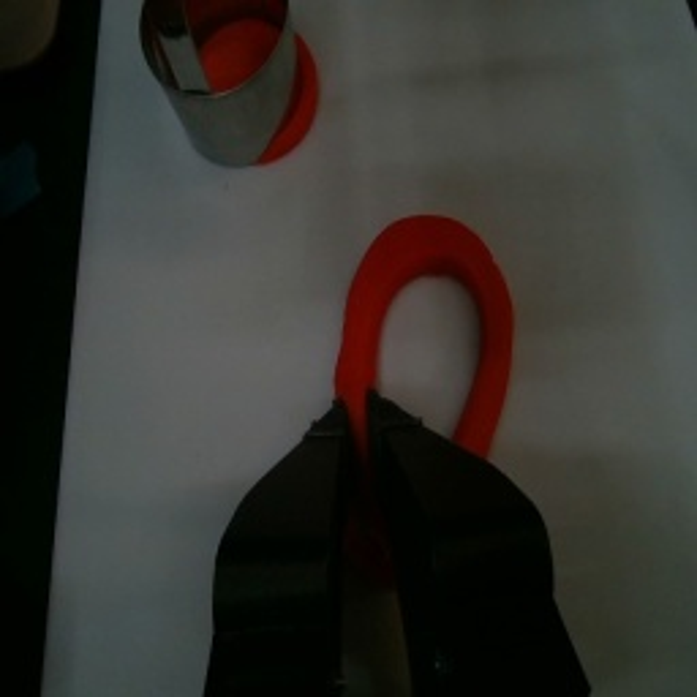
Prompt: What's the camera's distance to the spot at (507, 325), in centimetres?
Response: About 13.6 centimetres.

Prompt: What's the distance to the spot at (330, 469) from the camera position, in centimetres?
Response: About 9.8 centimetres.

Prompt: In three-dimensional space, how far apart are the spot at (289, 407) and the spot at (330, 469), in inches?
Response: About 2.0 inches.

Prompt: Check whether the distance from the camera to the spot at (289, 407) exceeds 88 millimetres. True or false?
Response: True.

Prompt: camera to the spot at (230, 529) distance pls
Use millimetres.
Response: About 76 millimetres.

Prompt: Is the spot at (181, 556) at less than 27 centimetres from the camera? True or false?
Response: True.

